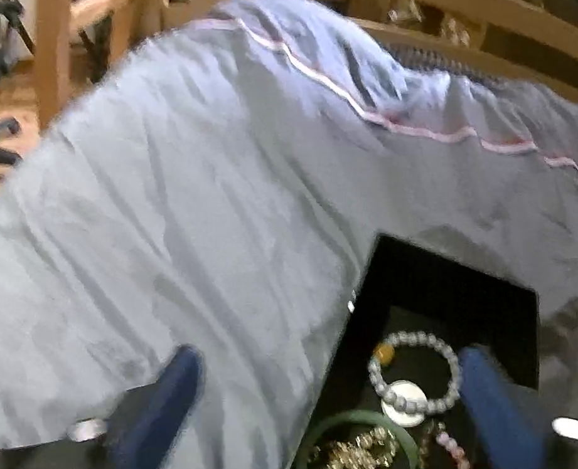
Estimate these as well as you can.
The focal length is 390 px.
Looking at this photo, is pixel (x=515, y=172) or pixel (x=208, y=98) farther from where the picture was taken?
pixel (x=515, y=172)

For this image, is the camera closer to pixel (x=231, y=358) or not, when compared with pixel (x=14, y=394)?
no

Please tell me the depth of pixel (x=426, y=383) as seen from the camera. I need it in meters. Digits only.
0.232

Pixel (x=56, y=132) is less than 0.1 metres from camera, true?
no

Is pixel (x=34, y=117) less than 2 metres out from the lens?
yes

Determine the distance from pixel (x=231, y=358) to pixel (x=34, y=117). I need it in meters. Digits only.
1.737

Can you estimate how far pixel (x=56, y=132) is from pixel (x=208, y=98)? I need it in meters. Digits only.
0.135

